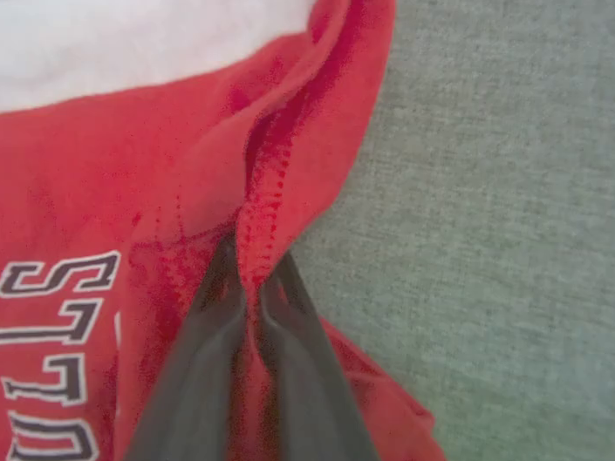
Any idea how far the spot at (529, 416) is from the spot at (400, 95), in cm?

7.4 cm

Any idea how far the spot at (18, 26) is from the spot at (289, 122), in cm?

7.6 cm

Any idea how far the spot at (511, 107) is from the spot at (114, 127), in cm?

9.2 cm

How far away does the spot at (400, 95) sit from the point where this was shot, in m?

0.104 m

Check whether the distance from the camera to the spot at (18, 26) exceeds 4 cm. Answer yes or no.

Yes

